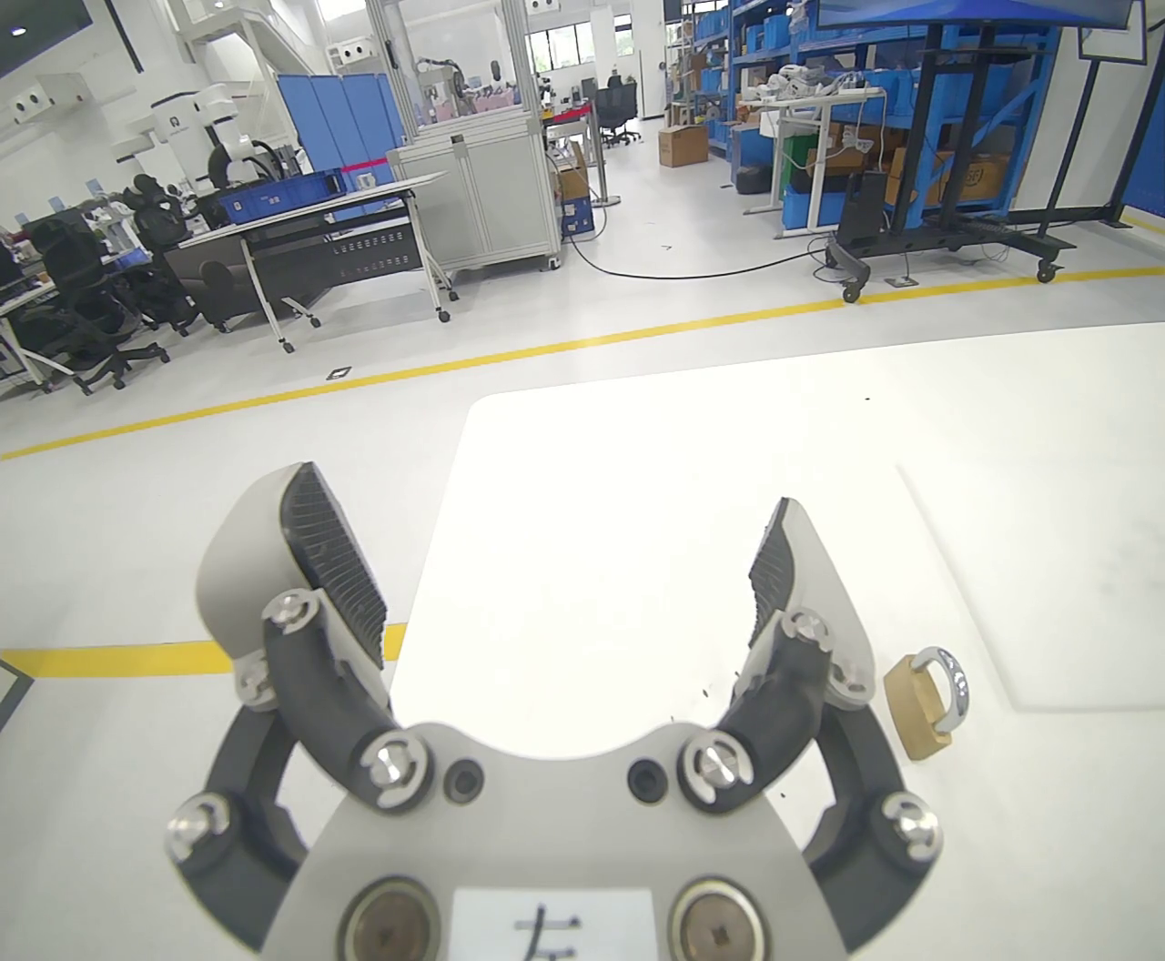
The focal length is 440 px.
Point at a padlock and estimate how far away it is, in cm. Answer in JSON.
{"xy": [924, 725], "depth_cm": 20.6}
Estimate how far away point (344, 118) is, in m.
4.311
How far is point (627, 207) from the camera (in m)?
4.322
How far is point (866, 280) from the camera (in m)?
1.957
